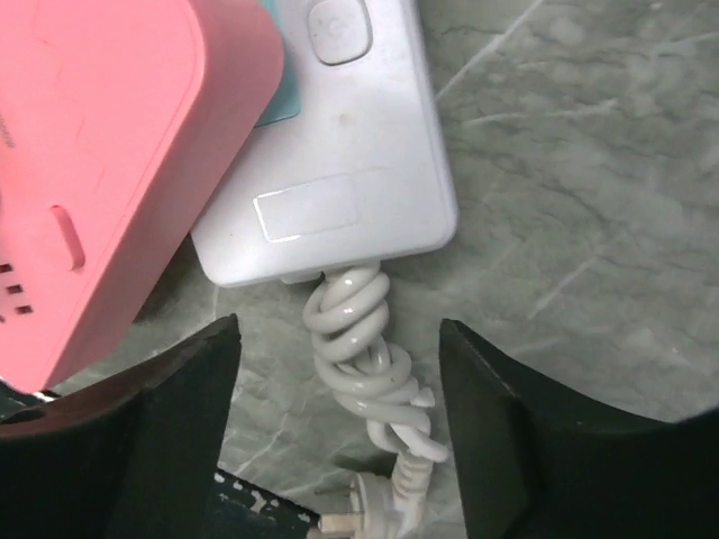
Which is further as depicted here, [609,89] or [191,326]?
[191,326]

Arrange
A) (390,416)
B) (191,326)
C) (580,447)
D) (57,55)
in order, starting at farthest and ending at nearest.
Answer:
(191,326) > (390,416) > (57,55) > (580,447)

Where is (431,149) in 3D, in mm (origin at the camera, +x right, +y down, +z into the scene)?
(19, -31, 128)

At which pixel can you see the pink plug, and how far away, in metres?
(99, 147), 0.107 metres

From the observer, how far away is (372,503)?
185mm

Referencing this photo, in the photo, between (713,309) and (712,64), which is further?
(713,309)

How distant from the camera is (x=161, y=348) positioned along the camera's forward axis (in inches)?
7.61

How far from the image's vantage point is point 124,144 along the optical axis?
10.4 cm

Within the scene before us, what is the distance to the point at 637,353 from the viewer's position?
0.173 m

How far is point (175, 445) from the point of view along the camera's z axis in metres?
0.098

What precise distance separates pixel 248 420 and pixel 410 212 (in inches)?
4.62

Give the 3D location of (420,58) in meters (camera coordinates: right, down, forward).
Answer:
(0.015, -0.053, 0.122)

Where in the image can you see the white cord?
(357, 349)

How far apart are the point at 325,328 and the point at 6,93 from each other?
0.099 metres

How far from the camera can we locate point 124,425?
0.077 meters

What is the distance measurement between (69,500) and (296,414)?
5.37 inches

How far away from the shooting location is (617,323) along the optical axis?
0.171 metres

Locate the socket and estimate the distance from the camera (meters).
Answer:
(345, 168), 0.132 meters

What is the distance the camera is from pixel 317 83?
126 millimetres

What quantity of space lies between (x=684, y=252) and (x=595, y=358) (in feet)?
0.153
